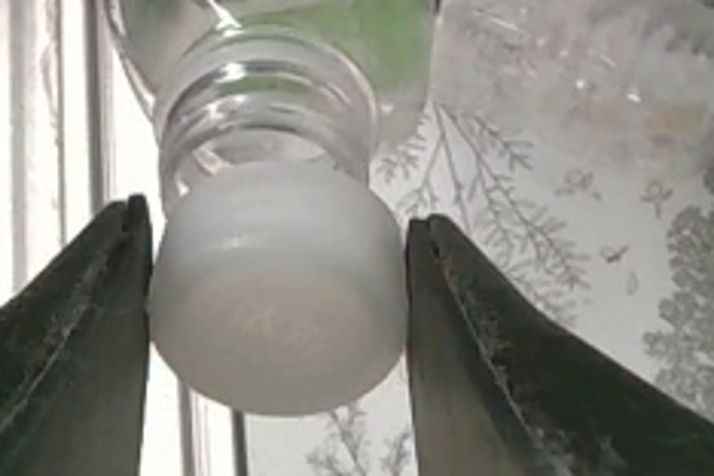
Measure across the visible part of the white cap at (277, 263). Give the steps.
Real size ≈ 3.1 cm
Opposite edges: (277, 166), (277, 413)
Apparent size = 413 − 166 = 247 px
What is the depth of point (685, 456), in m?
0.075
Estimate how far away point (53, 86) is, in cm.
47.2
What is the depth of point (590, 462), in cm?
7.4
